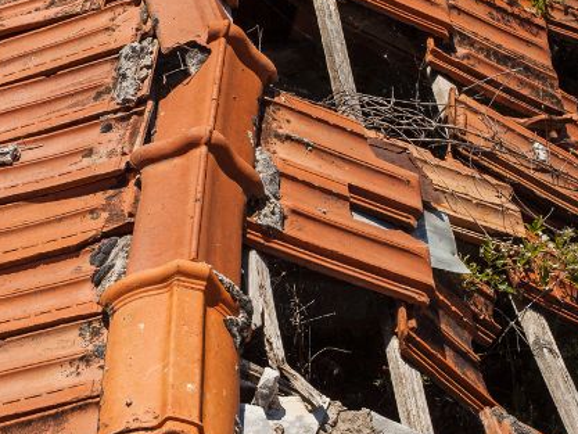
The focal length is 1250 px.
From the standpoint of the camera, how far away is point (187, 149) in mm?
3780

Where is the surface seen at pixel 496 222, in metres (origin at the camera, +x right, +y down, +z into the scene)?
(0.76, 0.02, 4.81)

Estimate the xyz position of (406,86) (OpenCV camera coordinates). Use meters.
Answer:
(0.55, -0.61, 5.98)

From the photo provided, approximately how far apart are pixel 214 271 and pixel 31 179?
855mm

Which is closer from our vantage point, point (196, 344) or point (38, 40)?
point (196, 344)

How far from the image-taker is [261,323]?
3786 mm

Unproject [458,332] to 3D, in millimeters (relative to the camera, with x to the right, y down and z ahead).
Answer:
(568, 390, 4433)

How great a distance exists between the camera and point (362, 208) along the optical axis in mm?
4309

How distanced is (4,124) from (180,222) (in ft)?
3.40

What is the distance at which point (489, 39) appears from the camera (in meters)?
5.62

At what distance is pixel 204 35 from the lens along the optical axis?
4113 mm

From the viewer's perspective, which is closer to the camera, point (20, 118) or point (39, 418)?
point (39, 418)

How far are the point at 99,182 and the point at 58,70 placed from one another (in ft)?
2.08

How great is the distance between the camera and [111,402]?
3232 millimetres

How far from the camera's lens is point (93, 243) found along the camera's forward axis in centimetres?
374

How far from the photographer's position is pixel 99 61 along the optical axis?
430cm

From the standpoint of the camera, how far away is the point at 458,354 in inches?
171

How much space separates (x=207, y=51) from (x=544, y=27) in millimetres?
2368

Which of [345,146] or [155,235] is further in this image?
[345,146]

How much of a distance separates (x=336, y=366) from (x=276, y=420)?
1.95 meters

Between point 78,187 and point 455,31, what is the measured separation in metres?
2.18
